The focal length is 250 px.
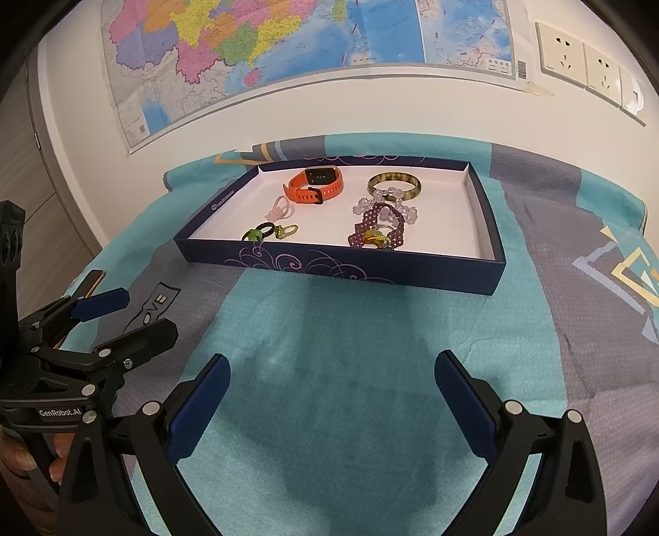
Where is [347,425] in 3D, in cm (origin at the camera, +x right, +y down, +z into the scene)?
(0.8, 7.3, 11.6)

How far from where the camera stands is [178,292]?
213mm

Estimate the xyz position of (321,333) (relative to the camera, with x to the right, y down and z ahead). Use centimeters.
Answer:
(-0.6, 3.1, 15.9)

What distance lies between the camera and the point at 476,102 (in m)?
0.24

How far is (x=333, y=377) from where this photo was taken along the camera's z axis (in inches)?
5.38

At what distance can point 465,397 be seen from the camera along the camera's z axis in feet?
0.25

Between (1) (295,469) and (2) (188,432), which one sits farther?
(1) (295,469)

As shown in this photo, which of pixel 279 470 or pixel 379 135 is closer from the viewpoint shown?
pixel 279 470

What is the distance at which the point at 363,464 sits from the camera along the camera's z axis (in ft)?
0.33

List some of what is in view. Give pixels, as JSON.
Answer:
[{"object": "purple beaded bracelet", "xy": [376, 231]}, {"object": "pale bead bracelet", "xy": [386, 206]}]

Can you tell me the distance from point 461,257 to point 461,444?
107 millimetres

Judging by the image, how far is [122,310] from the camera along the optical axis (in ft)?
0.69

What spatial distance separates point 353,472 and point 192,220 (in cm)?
27.7

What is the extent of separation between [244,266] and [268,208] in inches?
4.08

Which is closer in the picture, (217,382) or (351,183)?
(217,382)

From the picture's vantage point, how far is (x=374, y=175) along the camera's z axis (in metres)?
0.29

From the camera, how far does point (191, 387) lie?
0.08 metres

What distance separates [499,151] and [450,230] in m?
0.20
